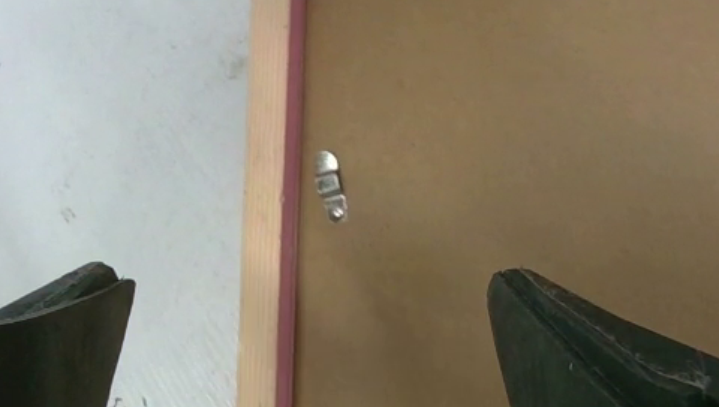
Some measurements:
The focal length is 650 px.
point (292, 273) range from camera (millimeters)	214
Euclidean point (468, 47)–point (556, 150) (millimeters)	42
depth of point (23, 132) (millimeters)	288
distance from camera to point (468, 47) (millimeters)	201
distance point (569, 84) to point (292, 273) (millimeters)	103
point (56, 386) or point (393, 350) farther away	point (393, 350)
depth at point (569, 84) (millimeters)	188
